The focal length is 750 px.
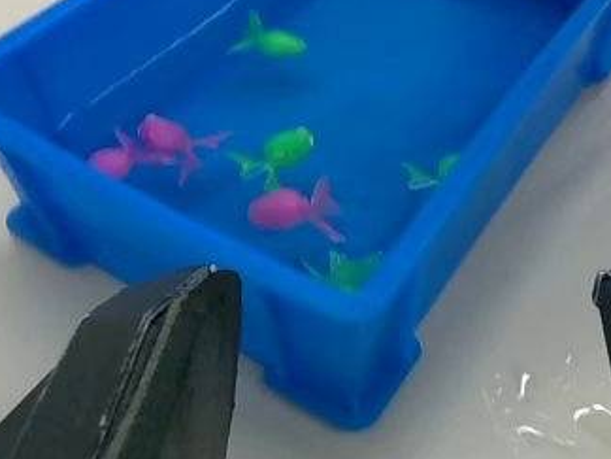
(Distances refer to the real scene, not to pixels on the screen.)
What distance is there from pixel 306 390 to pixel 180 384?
0.654 feet

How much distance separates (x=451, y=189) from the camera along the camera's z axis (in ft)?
0.786

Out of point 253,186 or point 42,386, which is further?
point 253,186

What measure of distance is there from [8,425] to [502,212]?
0.288 metres

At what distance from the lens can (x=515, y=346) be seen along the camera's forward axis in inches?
11.27

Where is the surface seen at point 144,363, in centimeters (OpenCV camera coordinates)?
(-1.4, 1.2, 6.9)

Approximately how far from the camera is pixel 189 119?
1.175 feet

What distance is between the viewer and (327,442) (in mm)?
266

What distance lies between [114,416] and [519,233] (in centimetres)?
28.1

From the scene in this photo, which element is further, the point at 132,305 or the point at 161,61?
the point at 161,61

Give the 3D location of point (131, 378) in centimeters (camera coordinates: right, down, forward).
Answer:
(-1.5, 1.3, 6.7)

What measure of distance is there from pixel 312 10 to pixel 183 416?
0.369 metres

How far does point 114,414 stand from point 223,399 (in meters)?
0.024

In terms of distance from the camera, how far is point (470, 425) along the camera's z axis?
26.6 centimetres

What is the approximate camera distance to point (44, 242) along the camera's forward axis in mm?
313

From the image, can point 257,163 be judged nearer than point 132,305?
No

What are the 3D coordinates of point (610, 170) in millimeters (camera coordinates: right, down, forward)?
(149, -29, 351)

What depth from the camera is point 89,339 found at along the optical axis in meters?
0.072

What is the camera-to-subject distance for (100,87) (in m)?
0.331

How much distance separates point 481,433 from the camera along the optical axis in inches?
10.42
